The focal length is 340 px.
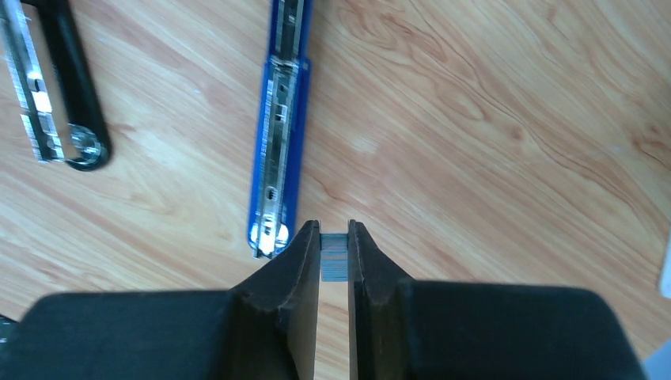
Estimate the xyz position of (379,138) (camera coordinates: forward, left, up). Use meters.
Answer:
(0.255, -0.035, 0.037)

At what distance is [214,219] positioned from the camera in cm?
27.0

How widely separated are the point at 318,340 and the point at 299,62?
23.8 centimetres

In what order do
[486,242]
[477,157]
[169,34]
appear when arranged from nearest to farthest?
[169,34]
[477,157]
[486,242]

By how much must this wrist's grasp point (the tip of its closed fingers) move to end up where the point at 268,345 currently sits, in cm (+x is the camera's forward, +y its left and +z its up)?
(-9.7, 0.4, -0.6)

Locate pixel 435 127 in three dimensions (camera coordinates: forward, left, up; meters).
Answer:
(0.254, -0.077, 0.045)

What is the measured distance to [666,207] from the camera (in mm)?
280

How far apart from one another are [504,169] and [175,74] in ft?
0.84

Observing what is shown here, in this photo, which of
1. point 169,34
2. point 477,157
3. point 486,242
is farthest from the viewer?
point 486,242

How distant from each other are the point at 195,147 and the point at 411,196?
170 millimetres

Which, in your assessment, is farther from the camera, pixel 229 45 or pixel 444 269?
pixel 444 269

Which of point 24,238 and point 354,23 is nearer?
point 354,23

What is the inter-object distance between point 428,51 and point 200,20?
157mm

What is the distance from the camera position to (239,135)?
9.87 inches

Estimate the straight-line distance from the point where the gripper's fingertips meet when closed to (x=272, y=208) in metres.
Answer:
0.10

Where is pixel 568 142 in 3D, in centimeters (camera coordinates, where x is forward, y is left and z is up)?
(26.1, -18.3, 3.5)

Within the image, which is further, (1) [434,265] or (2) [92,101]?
(1) [434,265]

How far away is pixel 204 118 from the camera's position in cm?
24.6

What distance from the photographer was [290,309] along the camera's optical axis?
0.06m

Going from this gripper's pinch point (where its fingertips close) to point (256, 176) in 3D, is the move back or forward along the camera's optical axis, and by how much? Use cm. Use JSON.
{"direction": "forward", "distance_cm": 10.5}

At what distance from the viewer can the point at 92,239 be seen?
27.1 cm

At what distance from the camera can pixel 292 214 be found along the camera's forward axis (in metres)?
0.26

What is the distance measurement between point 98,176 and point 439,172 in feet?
0.86

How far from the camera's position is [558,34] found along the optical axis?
0.24 meters

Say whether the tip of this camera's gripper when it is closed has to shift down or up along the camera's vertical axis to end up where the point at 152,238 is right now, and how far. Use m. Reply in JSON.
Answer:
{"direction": "down", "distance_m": 0.023}

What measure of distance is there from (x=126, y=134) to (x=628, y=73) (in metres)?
0.37

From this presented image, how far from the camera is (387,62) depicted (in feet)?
0.78
